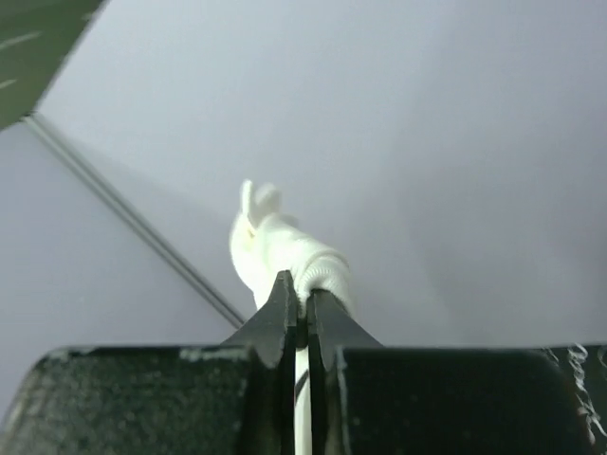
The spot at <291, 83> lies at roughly 52.9 cm from the camera.
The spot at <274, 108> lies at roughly 56.5 cm from the camera.
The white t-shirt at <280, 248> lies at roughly 15.9 cm from the camera.
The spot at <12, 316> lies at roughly 69.1 cm from the camera.
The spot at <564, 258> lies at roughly 56.9 cm from the camera.
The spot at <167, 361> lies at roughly 3.3 cm from the camera.
